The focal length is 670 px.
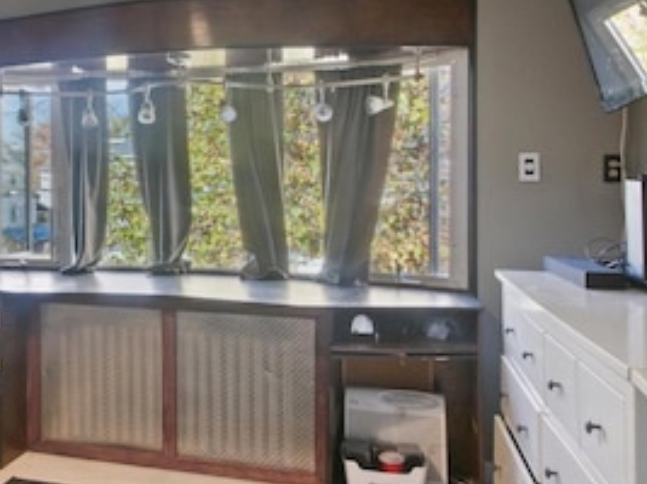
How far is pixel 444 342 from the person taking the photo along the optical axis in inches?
111

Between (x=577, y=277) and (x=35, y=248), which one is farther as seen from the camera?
(x=35, y=248)

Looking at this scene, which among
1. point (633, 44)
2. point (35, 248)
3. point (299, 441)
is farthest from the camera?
point (35, 248)

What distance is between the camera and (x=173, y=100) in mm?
3206

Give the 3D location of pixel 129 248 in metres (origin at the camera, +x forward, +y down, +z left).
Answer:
(3.36, 0.03, 1.01)

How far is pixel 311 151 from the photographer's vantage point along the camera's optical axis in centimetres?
321

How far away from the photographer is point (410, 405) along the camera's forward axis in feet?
9.52

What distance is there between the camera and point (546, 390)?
1.94 m

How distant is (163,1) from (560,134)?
1754mm

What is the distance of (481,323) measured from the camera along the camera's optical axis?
9.76 ft

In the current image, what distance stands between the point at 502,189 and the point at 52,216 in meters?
2.16

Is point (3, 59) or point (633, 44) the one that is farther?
point (3, 59)

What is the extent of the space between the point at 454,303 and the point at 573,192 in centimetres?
67

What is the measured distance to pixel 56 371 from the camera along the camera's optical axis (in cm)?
292

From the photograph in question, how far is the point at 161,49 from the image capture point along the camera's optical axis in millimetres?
2859

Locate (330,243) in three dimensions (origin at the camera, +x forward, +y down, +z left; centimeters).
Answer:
(318, 0, -1)

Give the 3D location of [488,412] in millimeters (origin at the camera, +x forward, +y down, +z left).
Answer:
(3060, 693, -633)

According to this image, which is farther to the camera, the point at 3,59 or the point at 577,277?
the point at 3,59

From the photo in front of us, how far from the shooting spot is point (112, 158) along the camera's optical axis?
3.26m

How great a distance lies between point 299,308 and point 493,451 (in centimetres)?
93

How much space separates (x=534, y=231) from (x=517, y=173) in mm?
247

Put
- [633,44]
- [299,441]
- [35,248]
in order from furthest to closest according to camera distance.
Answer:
[35,248], [299,441], [633,44]

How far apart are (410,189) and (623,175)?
0.79 m
